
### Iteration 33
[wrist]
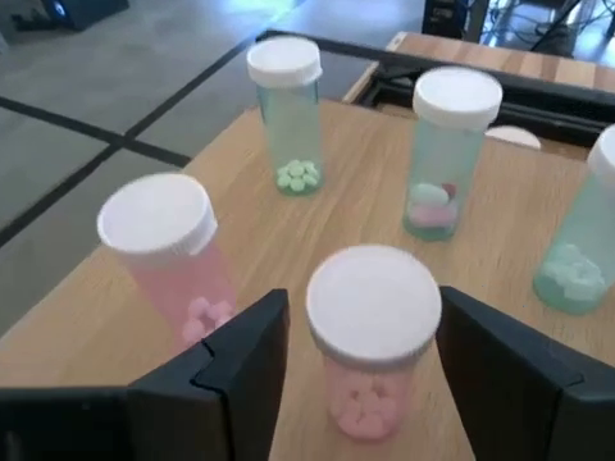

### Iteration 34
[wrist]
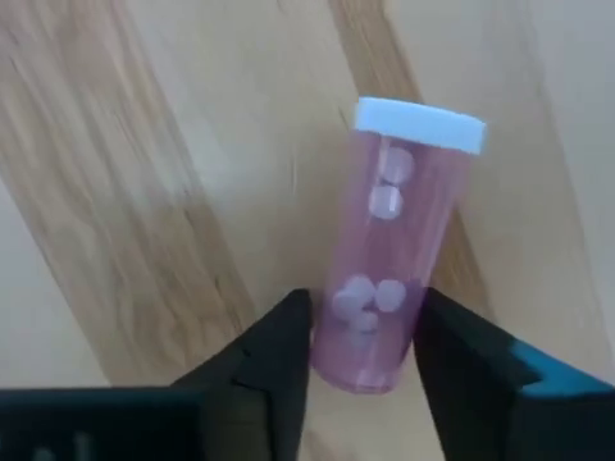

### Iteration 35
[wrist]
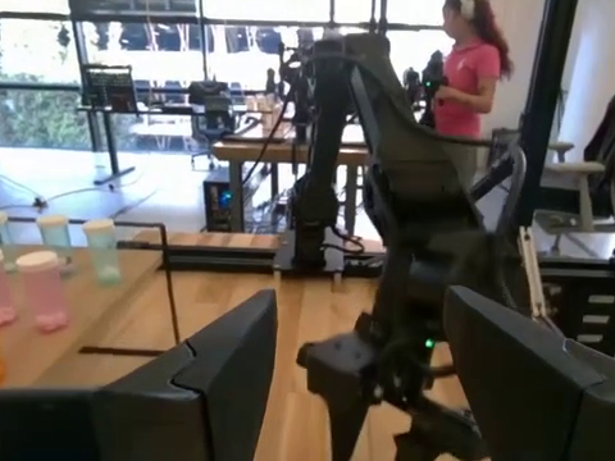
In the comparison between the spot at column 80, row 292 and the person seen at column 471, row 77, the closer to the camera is the spot at column 80, row 292.
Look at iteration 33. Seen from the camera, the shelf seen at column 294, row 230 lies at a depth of 0.173 m.
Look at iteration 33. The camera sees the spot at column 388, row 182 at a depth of 0.188 m.
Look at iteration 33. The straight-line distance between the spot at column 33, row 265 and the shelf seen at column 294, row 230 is 1.588 m.
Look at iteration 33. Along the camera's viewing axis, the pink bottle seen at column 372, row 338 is 0.080 m out.
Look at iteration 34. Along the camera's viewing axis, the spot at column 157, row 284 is 0.105 m out.
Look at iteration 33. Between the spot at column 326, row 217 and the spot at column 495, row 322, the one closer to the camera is the spot at column 495, row 322.
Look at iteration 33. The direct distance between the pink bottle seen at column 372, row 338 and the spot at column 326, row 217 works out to 0.100 m.
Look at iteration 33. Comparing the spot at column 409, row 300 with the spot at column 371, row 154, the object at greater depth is the spot at column 371, row 154.
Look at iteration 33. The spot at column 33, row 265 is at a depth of 1.448 m.
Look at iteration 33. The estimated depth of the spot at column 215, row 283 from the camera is 0.116 m.
